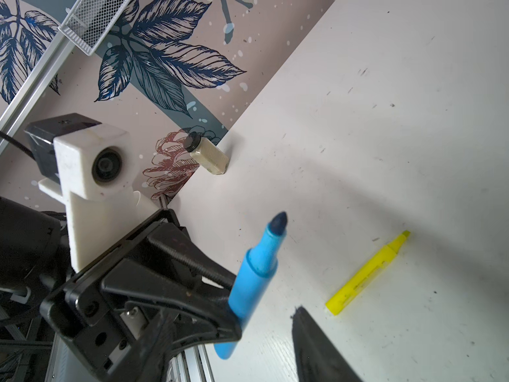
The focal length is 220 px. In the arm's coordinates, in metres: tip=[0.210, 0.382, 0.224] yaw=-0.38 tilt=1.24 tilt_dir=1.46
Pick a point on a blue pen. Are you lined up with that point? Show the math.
Blue pen: pixel (258, 268)
Going straight down, the gripper lands at: (354, 353)
Error right in the picture ≈ 0.020 m (as if seen from straight overhead; perspective puts the point's pixel left of the landing spot)
Error up in the picture ≈ 0.013 m
Picture right, in the arm's axes = (cos(yaw), sin(yaw)) = (cos(-0.38), sin(-0.38)) = (0.929, -0.371)
Picture up, in the arm's axes = (-sin(yaw), cos(yaw)) = (0.371, 0.929)
Move = error right * picture right + error up * picture up = 0.020 * (0.929, -0.371) + 0.013 * (0.371, 0.929) = (0.023, 0.005) m
Target = tip + move = (0.210, 0.382) + (0.023, 0.005) = (0.233, 0.387) m
Distance to move = sqrt(0.023^2 + 0.005^2) = 0.024 m
Lined up (within 0.02 m)? 0.024 >= 0.02, so no
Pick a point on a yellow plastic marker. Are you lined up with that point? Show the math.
Yellow plastic marker: pixel (380, 261)
Going straight down, the gripper lands at: (354, 353)
Error right in the picture ≈ 0.055 m
Error up in the picture ≈ 0.075 m
Picture right, in the arm's axes = (cos(yaw), sin(yaw)) = (cos(-0.38), sin(-0.38)) = (0.929, -0.371)
Picture up, in the arm's axes = (-sin(yaw), cos(yaw)) = (0.371, 0.929)
Move = error right * picture right + error up * picture up = 0.055 * (0.929, -0.371) + 0.075 * (0.371, 0.929) = (0.079, 0.049) m
Target = tip + move = (0.210, 0.382) + (0.079, 0.049) = (0.289, 0.431) m
Distance to move = sqrt(0.079^2 + 0.049^2) = 0.093 m
Lined up (within 0.02 m)? 0.093 >= 0.02, so no
